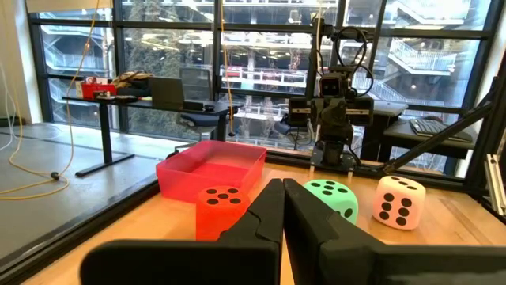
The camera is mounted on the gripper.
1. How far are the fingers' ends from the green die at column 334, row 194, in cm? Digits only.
31.8
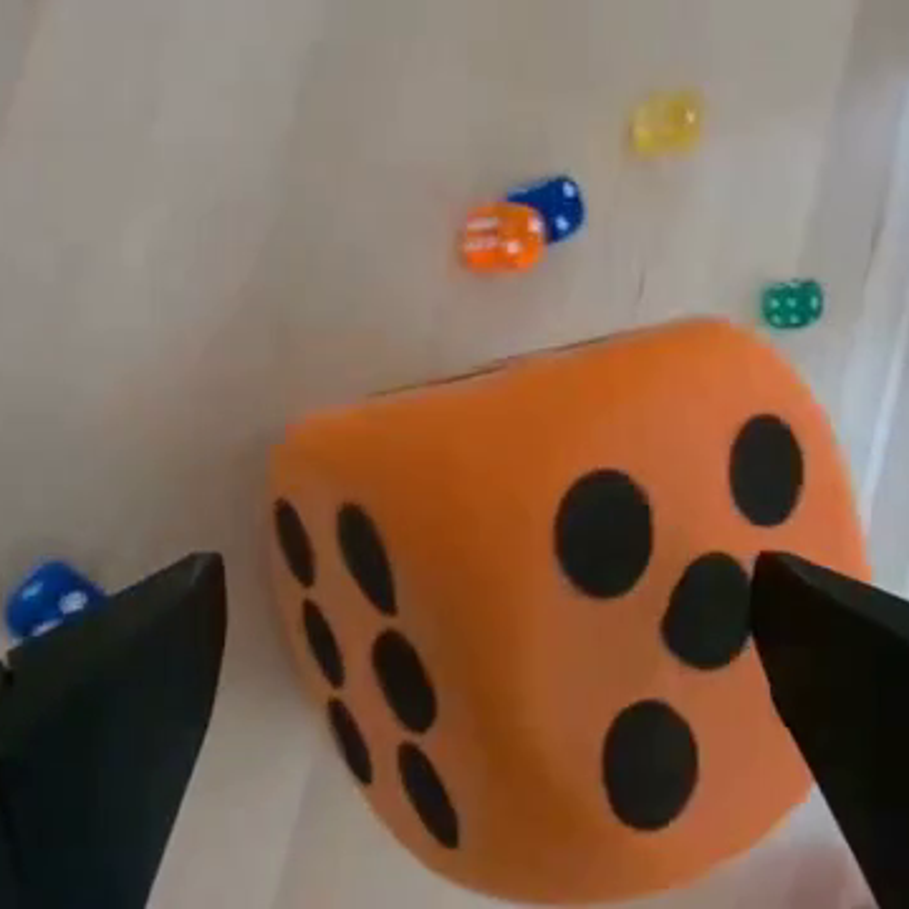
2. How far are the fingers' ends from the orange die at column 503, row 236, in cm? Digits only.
10.1
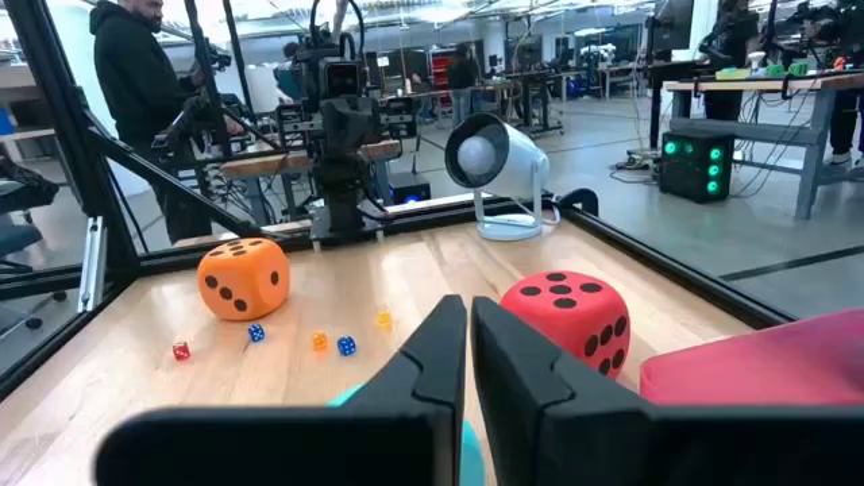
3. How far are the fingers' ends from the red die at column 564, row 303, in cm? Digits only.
23.3
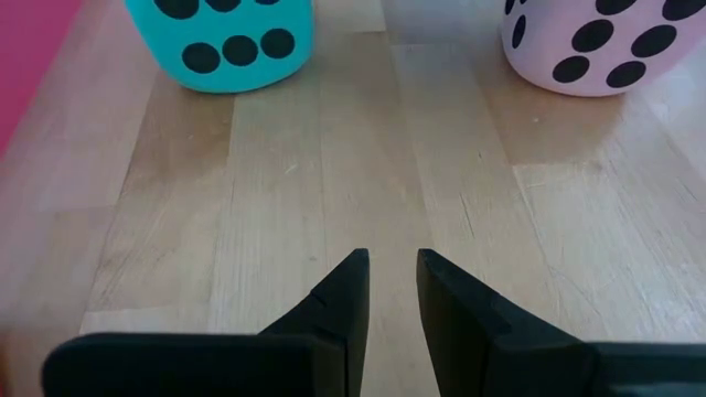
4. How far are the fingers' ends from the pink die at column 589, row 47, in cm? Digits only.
15.3
